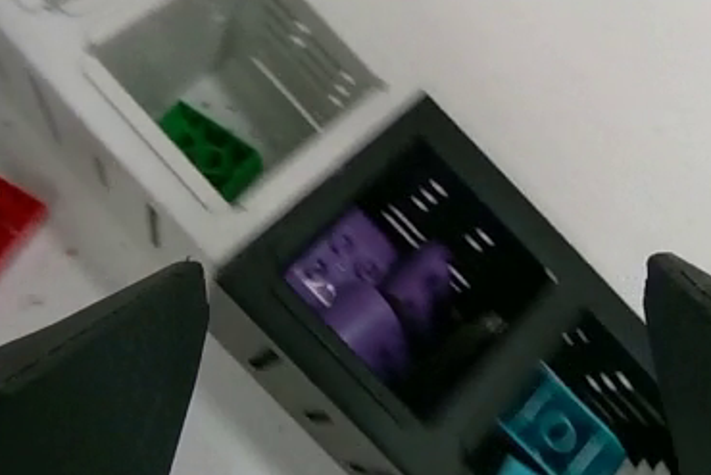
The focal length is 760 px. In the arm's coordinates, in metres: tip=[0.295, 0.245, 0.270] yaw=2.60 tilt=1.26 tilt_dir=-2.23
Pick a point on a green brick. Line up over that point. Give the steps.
Green brick: at (227, 162)
Going straight down, the gripper lands at: (312, 353)
Gap right in the picture ≈ -0.030 m
Gap up in the picture ≈ 0.088 m
Picture right, in the arm's axes = (cos(yaw), sin(yaw)) = (cos(2.60), sin(2.60)) = (-0.857, 0.516)
Picture up, in the arm's axes = (-sin(yaw), cos(yaw)) = (-0.516, -0.857)
Move = gap right · picture right + gap up · picture up = -0.030 · (-0.857, 0.516) + 0.088 · (-0.516, -0.857) = (-0.020, -0.091) m
Goal = tip + move = (0.295, 0.245) + (-0.020, -0.091) = (0.275, 0.154) m
Length of the move = √((-0.020)² + (-0.091)²) = 0.093 m
Lined up to begin with (within 0.02 m)? 0.093 ≥ 0.02, so no
